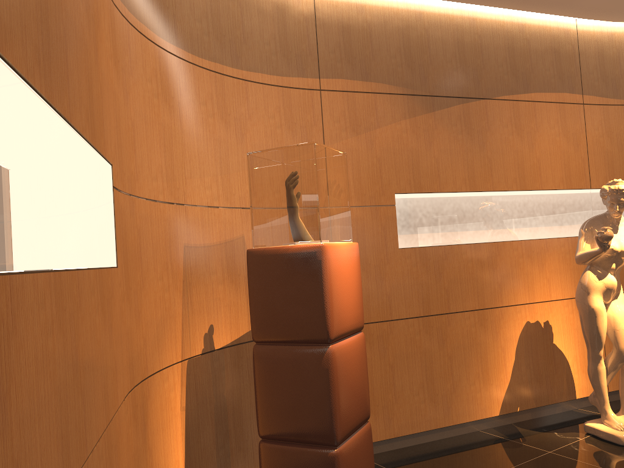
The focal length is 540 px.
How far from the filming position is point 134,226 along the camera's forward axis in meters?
2.45

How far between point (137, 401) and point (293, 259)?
0.94 meters

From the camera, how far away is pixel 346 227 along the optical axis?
2.92 m

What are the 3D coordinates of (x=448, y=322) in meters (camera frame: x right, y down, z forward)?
(1.03, 0.67, 4.07)

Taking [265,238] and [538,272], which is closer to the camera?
[265,238]

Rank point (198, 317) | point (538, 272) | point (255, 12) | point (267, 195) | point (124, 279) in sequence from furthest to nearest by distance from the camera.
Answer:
point (538, 272)
point (255, 12)
point (198, 317)
point (267, 195)
point (124, 279)

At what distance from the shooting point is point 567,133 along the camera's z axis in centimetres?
463

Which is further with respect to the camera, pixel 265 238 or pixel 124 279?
pixel 265 238

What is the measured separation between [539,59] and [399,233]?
2038mm

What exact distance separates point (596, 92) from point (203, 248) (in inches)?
150

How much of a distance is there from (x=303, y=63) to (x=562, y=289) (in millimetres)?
2801

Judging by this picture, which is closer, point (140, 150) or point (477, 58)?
point (140, 150)

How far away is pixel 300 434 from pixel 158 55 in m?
2.07

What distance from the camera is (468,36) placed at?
4.31m

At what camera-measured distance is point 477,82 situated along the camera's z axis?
431 centimetres

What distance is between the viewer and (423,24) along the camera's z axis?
4158mm

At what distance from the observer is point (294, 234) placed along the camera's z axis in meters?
2.70

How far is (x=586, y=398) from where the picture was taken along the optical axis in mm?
4599

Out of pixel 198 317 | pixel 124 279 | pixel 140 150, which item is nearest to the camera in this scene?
pixel 124 279

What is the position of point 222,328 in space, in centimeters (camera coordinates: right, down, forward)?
(-53, 55, 318)

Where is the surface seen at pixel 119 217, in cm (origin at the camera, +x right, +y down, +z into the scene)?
(-79, -7, 222)

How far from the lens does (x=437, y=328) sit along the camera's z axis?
13.2ft

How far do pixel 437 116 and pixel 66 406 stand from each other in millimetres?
3515
